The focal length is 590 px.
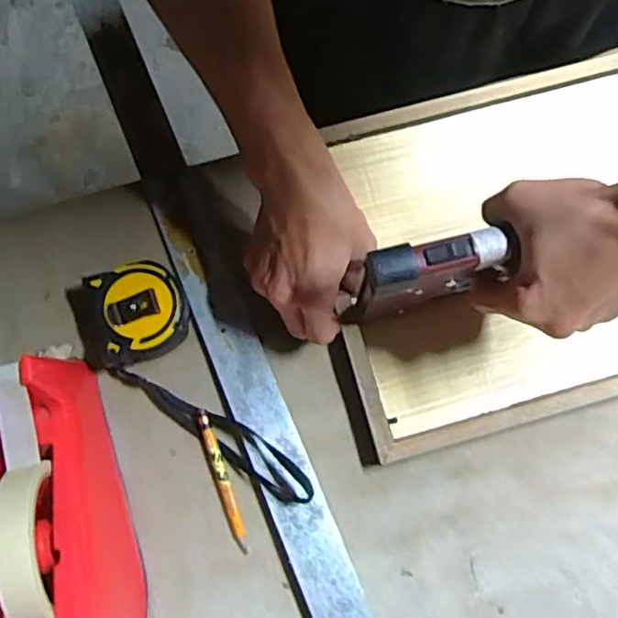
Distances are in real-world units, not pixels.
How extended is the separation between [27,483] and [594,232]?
328mm

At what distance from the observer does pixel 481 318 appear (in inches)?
17.41

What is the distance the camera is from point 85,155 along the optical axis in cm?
125.6

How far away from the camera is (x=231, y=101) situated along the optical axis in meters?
0.349

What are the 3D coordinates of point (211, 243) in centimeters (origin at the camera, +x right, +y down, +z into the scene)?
(-7.6, -5.1, 46.0)

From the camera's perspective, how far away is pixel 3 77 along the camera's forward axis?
4.330ft

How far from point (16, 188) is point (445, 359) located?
3.668ft

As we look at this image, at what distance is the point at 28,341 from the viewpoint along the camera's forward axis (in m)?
0.437

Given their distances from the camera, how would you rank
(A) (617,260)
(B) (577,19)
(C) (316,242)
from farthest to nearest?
(B) (577,19), (C) (316,242), (A) (617,260)

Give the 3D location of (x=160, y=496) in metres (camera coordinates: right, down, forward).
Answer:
(-0.106, 0.133, 0.421)

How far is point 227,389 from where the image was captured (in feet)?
1.415

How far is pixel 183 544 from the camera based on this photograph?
1.358 feet

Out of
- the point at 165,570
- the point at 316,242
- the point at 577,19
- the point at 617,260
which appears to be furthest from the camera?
the point at 577,19

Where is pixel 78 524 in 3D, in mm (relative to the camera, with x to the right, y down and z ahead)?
(-136, 128, 351)

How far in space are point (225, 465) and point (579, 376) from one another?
271 millimetres

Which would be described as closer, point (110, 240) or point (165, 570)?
point (165, 570)

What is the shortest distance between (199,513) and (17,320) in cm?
19.5

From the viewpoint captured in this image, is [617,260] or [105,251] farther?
[105,251]

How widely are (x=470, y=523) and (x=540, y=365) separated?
0.126 m

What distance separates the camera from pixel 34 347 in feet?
1.432

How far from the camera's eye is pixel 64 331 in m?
0.446

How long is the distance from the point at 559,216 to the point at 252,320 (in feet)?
0.745

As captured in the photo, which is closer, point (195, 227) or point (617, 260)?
point (617, 260)
